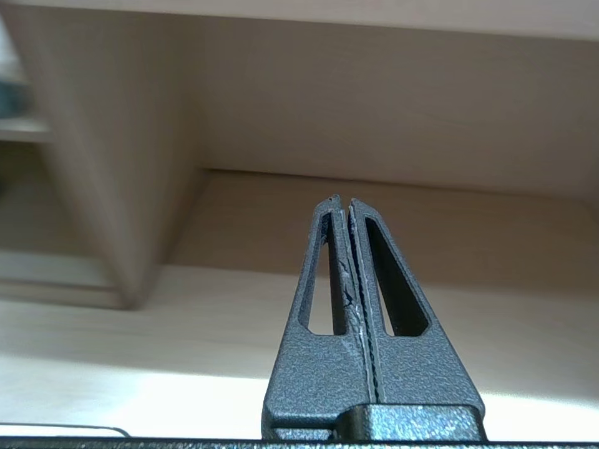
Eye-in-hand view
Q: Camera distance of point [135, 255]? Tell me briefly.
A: Somewhere near 0.879 meters.
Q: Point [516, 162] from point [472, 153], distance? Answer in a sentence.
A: They're about 0.138 meters apart.
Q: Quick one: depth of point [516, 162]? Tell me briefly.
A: About 1.187 meters from the camera.
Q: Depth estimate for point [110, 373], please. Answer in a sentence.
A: It's roughly 0.800 meters from the lens.
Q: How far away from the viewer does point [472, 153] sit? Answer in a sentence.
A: I'd estimate 1.190 meters.
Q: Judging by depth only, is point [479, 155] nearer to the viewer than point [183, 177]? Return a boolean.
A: false
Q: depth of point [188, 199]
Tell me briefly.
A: 1.096 meters from the camera.
